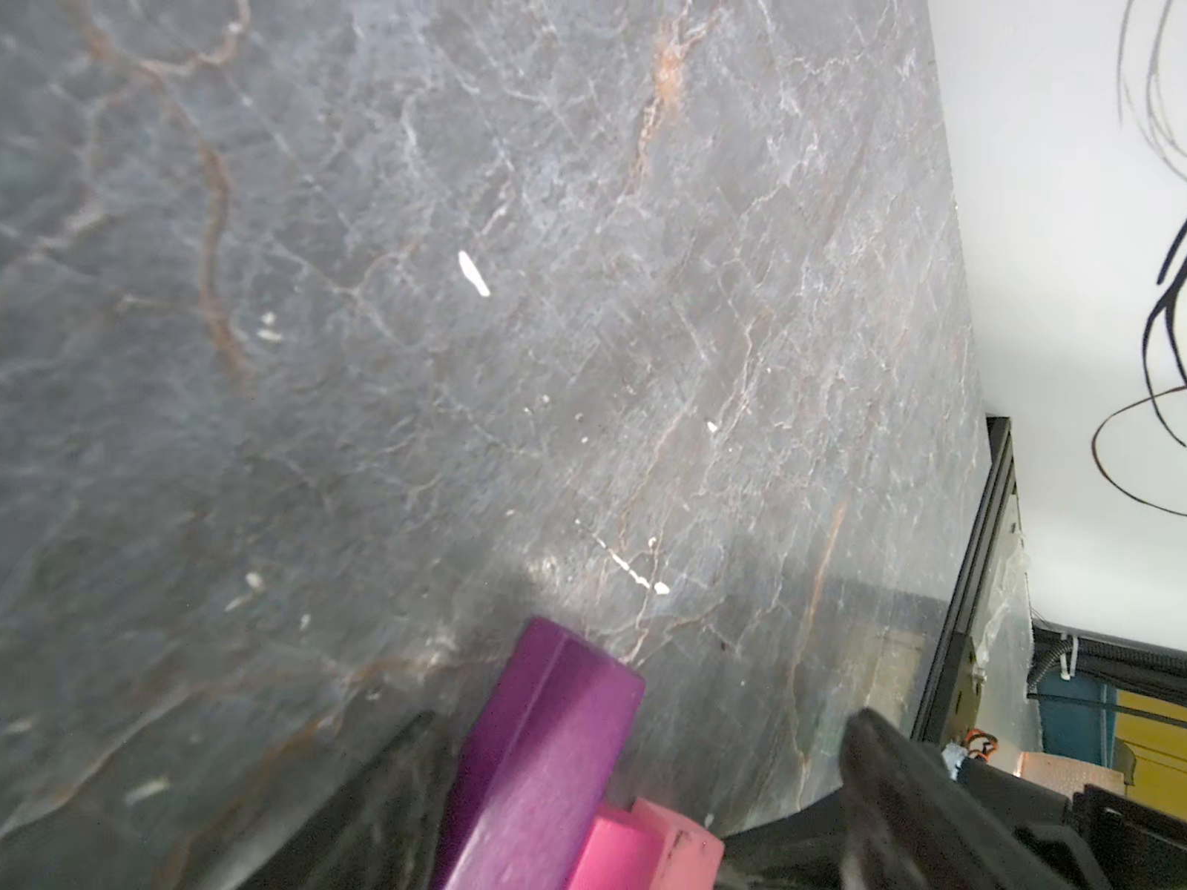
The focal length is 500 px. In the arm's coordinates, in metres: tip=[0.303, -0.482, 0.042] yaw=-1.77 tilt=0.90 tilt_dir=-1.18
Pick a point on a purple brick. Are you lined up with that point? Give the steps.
Purple brick: at (546, 755)
Where the gripper would land if lowered straight down: (600, 707)
Gap right in the picture ≈ -0.012 m
Gap up in the picture ≈ -0.005 m
Picture right, in the arm's axes = (cos(yaw), sin(yaw)) = (cos(-1.77), sin(-1.77)) = (-0.198, -0.980)
Picture up, in the arm's axes = (-sin(yaw), cos(yaw)) = (0.980, -0.198)
Move = gap right × picture right + gap up × picture up = -0.012 × (-0.198, -0.980) + (-0.005) × (0.980, -0.198) = (-0.003, 0.013) m
Target = tip + move = (0.303, -0.482) + (-0.003, 0.013) = (0.300, -0.469) m
Distance to move = √((-0.003)² + 0.013²) = 0.013 m
Lined up (within 0.02 m)? 0.013 < 0.02, so yes
